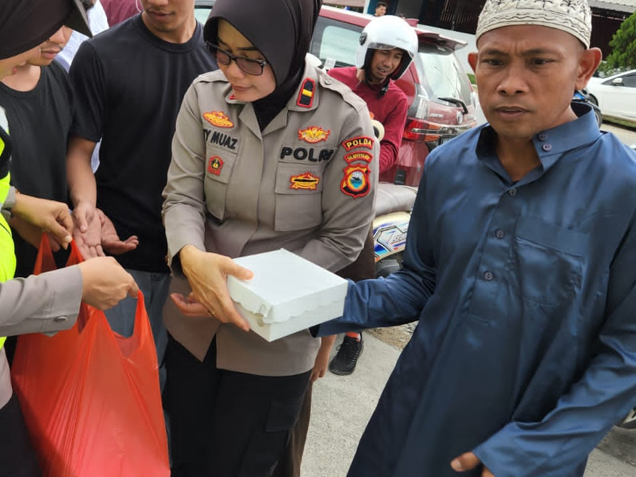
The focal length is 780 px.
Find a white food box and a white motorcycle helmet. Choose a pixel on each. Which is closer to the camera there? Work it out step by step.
White food box: at (286, 294), depth ≈ 136.5 cm
White motorcycle helmet: at (387, 41), depth ≈ 307.8 cm
Compare the depths: 136.5 < 307.8
Closer: white food box
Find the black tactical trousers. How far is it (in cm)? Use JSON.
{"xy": [229, 462], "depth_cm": 164.1}
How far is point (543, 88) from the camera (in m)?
1.256
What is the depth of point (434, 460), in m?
1.393
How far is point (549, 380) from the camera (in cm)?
128.6
